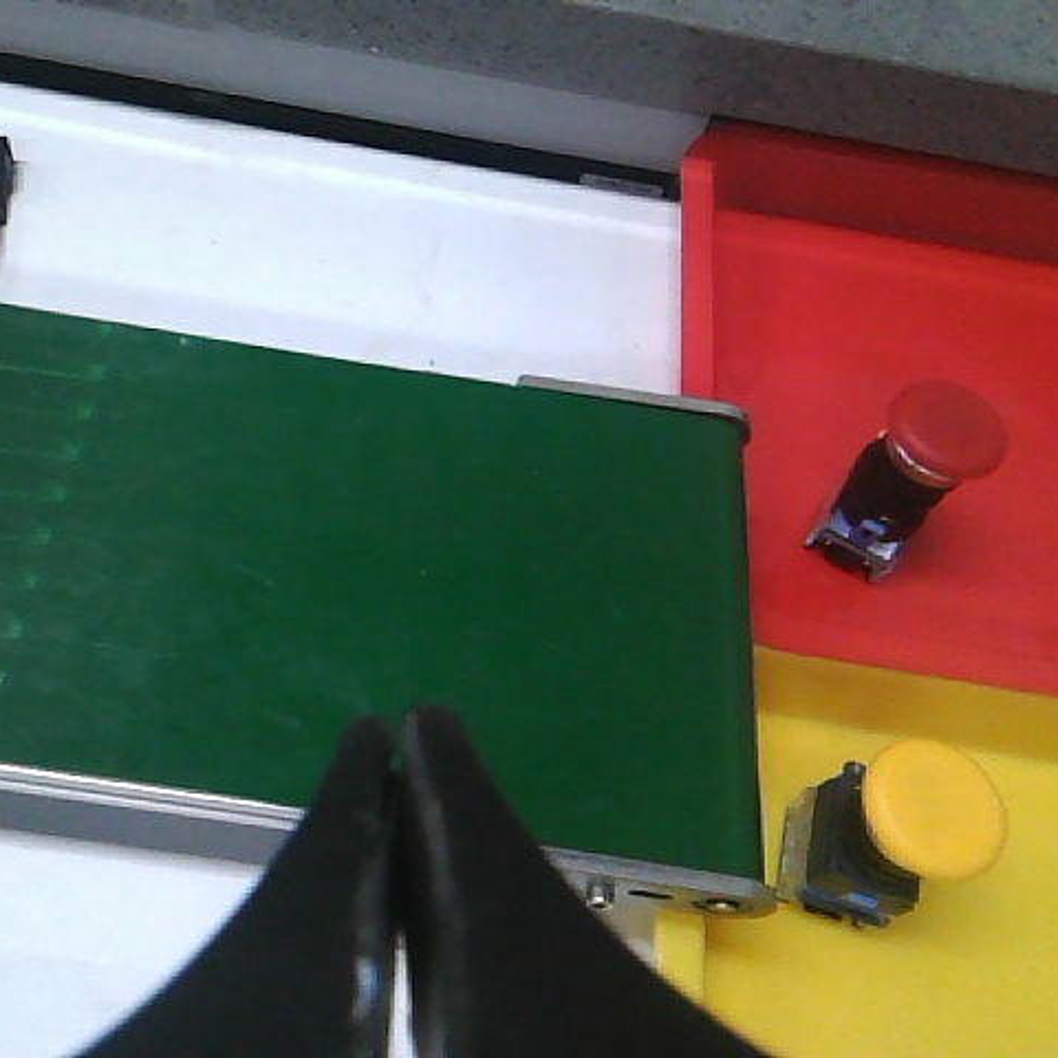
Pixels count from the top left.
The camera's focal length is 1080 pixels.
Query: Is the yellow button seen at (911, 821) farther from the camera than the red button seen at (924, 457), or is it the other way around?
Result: The red button
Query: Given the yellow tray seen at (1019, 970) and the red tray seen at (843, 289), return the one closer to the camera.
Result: The yellow tray
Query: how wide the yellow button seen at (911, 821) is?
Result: 37 mm
